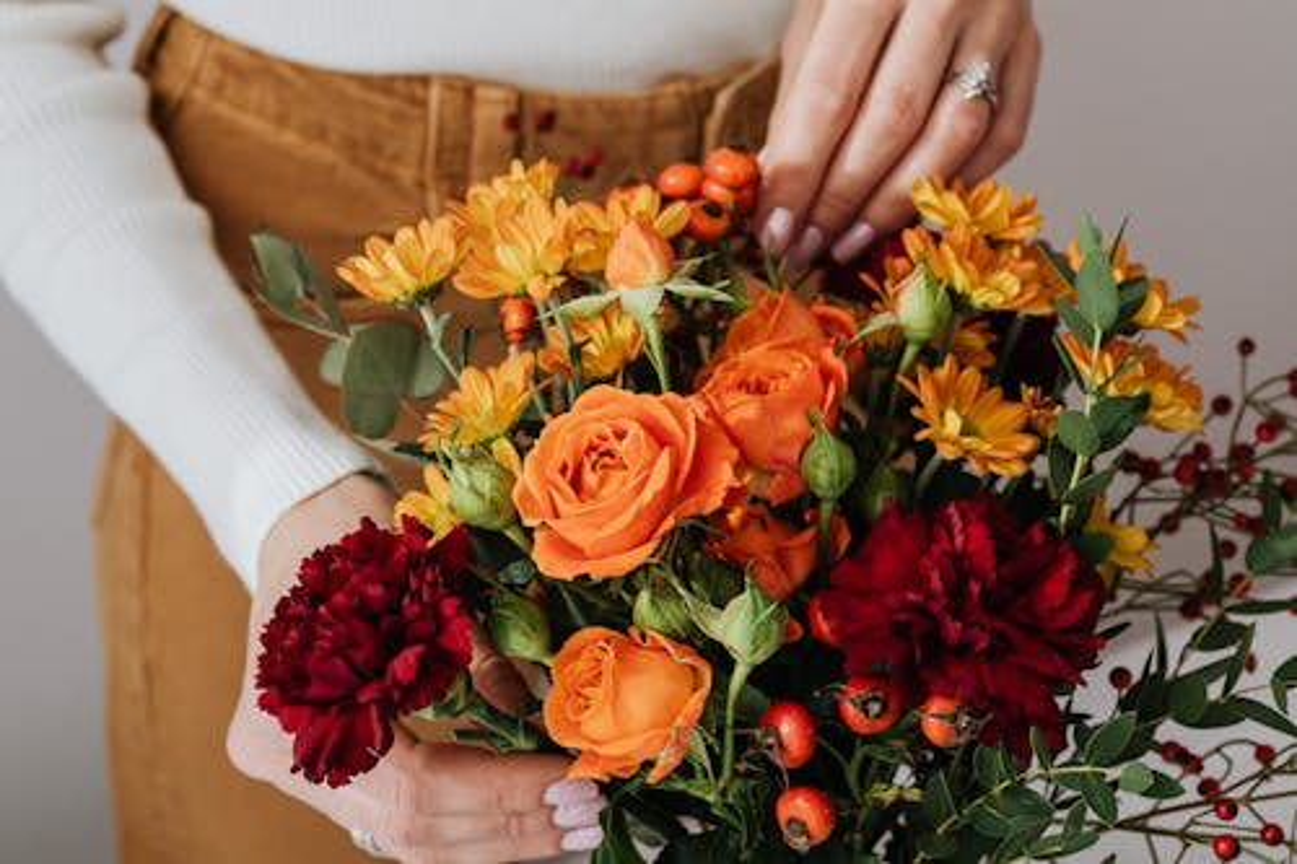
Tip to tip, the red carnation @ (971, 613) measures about 7.0 centimeters.
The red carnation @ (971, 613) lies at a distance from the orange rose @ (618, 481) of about 9.6 centimeters.
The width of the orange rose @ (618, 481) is 5.3 centimeters.
